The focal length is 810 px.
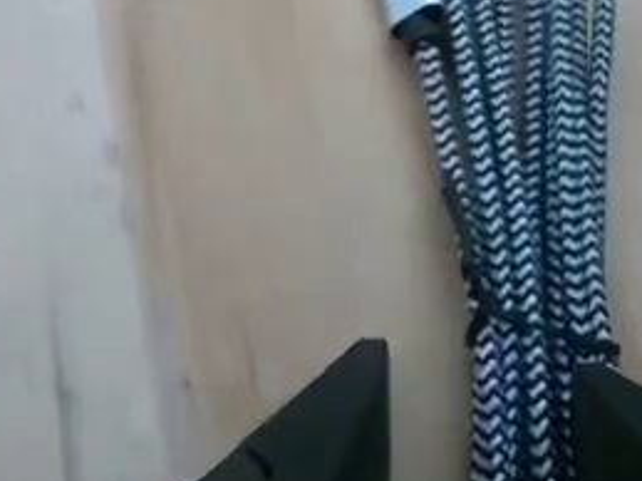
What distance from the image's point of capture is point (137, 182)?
0.379ft

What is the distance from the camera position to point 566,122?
12.4 cm

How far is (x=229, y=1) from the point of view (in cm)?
13.2

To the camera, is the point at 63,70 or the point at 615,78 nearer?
the point at 63,70

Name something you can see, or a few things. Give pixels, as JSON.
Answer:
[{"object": "coiled black-and-white braided USB cable", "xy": [526, 197]}]

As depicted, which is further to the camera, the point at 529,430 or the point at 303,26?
the point at 303,26

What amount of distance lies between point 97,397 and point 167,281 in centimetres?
1.8

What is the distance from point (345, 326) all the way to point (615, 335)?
4.4 centimetres

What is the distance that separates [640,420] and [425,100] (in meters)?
0.068

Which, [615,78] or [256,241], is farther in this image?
[615,78]

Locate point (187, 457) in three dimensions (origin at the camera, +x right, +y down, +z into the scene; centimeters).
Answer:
(-1.6, 2.7, 10.1)

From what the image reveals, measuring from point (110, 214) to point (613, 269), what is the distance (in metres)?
0.078

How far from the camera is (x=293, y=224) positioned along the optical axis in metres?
0.118

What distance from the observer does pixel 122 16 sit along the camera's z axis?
126 mm

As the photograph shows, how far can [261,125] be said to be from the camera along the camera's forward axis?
124 millimetres

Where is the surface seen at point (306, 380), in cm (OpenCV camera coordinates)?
(-0.2, 1.9, 10.9)

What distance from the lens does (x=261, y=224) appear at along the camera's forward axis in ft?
0.384

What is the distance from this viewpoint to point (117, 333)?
106 millimetres
